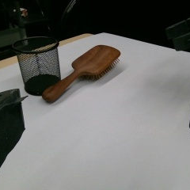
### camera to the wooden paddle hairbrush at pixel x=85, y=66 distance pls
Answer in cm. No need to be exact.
39

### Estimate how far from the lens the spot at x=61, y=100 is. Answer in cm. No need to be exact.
35

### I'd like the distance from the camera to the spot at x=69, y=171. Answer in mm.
224

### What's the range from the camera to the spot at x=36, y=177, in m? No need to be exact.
0.22

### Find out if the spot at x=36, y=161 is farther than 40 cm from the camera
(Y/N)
N

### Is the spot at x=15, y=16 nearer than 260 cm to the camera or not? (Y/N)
Y

